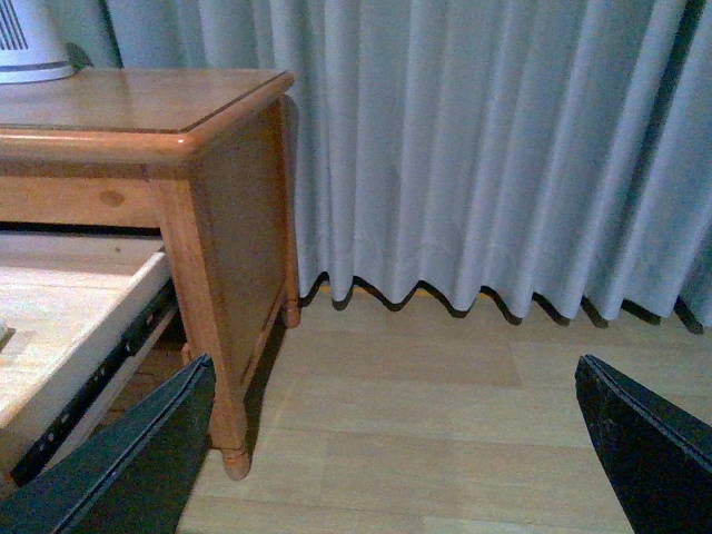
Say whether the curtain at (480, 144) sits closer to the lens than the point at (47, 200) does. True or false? false
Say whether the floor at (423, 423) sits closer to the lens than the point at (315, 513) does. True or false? false
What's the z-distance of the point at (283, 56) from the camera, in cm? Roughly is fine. ~76 centimetres
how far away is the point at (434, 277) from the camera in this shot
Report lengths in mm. ~1014 millimetres
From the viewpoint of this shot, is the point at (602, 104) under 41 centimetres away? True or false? false
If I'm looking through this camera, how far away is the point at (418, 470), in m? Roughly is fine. ~0.68 metres
